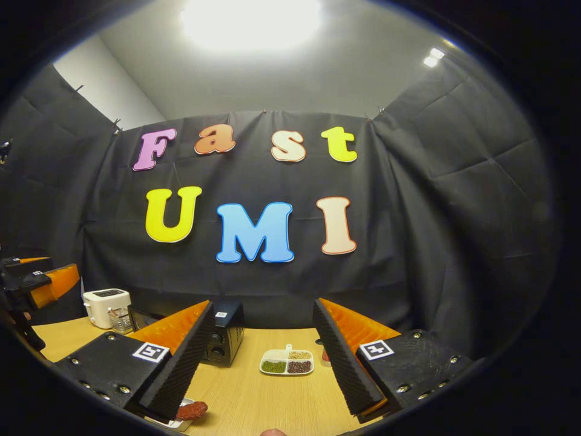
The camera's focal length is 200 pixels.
distance between the divided white dish at <287, 361> and the point at <140, 120> (centimeters)	271.8
the point at <382, 240> depth from viewpoint (centimeters)	81.3
camera-nearest of the divided white dish at <287, 361> and the point at <140, 120>	divided white dish at <287, 361>
camera-to-oven at <224, 333> distance (centimeters)	38.3
the oven at <224, 333> / the point at <105, 258> distance (centimeters)	89.3
depth reading for the point at <184, 243> (centimeters)	76.2
spatial distance the point at <365, 140> to the point at <184, 243> (centimeters)	112.2
camera depth of the point at <112, 160> (centimeters)	76.4
